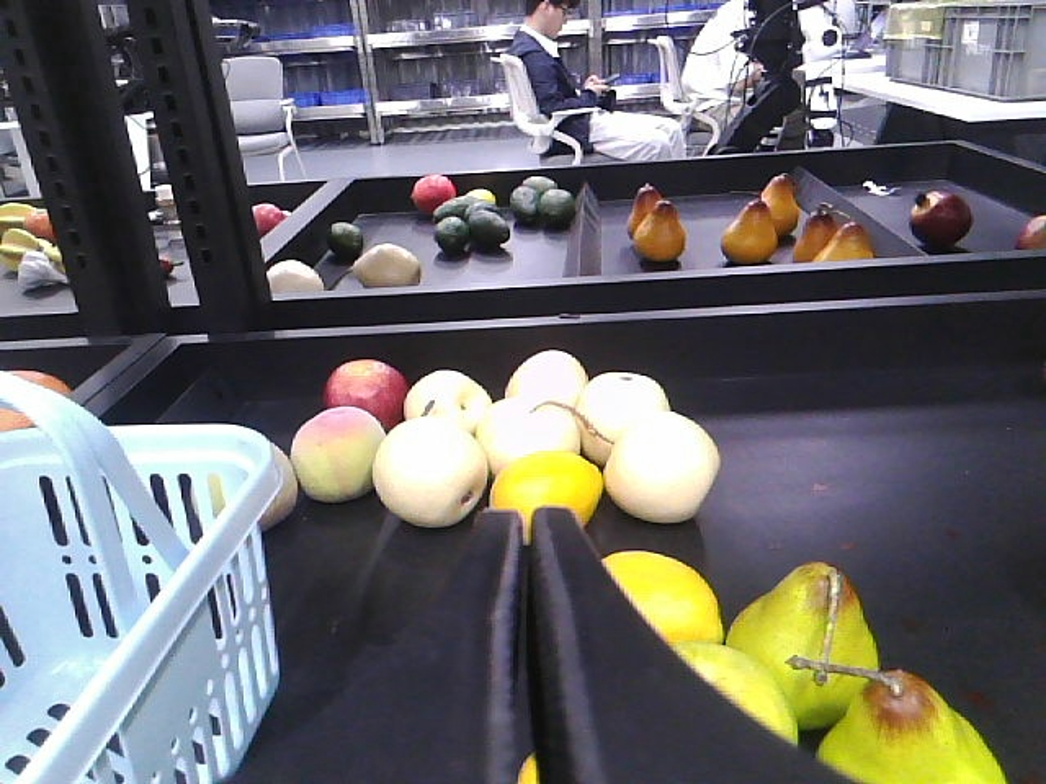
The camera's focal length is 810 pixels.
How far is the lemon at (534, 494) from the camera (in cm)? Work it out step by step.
Real size ≈ 8.2 cm
Endpoints: (491, 507), (599, 477)
Size in the image = √((599 − 491)² + (507 − 477)²) = 112 px
Depth = focal length × real size / size in the image = 810 × 8.2 / 112 = 59.3 cm
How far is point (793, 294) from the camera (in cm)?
89.5
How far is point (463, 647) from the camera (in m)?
0.08
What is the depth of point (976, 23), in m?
2.04
